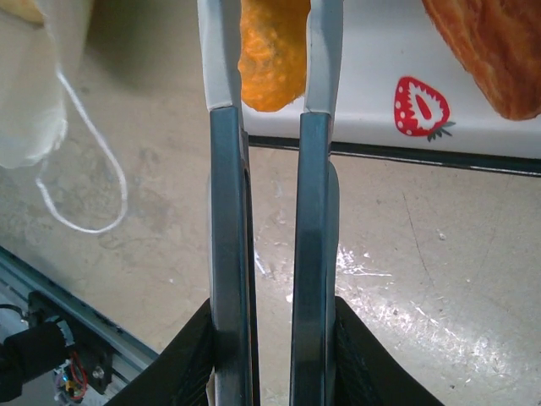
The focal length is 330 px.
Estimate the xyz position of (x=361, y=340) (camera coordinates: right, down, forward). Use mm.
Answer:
(19, 29, 69)

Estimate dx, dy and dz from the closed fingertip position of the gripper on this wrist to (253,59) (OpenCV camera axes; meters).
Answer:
(-0.009, -0.090, 0.039)

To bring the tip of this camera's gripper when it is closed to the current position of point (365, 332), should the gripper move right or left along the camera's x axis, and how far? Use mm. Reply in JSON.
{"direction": "right", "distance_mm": 19}

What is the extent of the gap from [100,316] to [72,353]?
0.253 ft

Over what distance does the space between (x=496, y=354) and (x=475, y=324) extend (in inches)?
0.79

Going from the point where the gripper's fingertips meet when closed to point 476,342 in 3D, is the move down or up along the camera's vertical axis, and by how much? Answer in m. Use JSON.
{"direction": "down", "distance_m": 0.054}

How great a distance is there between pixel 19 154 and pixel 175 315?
7.99 inches

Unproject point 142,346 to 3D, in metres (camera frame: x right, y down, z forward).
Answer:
(-0.148, 0.168, 0.381)

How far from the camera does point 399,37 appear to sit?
0.201m

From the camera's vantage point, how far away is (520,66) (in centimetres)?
14.8

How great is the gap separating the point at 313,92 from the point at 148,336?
0.372 meters

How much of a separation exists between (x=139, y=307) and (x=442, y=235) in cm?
32.1

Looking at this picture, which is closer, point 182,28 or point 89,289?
point 182,28

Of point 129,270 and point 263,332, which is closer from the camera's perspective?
point 263,332

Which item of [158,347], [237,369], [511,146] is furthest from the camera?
[158,347]

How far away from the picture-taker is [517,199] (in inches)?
7.16

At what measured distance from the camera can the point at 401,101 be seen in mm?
205

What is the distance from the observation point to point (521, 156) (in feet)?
0.576

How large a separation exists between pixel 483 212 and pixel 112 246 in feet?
1.214

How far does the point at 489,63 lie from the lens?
0.514 ft

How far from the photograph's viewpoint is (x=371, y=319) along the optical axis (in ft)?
0.766

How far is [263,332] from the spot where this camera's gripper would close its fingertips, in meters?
0.206

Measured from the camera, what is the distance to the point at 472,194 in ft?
0.631

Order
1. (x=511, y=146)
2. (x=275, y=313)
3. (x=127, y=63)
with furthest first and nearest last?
(x=127, y=63)
(x=275, y=313)
(x=511, y=146)

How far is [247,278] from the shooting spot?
0.259ft

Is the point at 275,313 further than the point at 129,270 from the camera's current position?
No

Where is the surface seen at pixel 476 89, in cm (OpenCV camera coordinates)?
(11.5, -6.3, 18.4)
